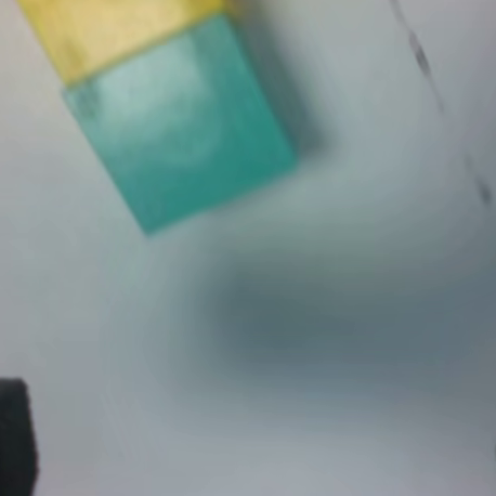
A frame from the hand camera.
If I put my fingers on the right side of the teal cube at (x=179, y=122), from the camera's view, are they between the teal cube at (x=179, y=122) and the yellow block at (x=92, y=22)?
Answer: No.
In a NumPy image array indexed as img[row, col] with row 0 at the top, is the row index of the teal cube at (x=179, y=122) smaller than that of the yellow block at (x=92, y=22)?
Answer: No.
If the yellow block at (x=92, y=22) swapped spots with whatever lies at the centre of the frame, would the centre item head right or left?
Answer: Left.
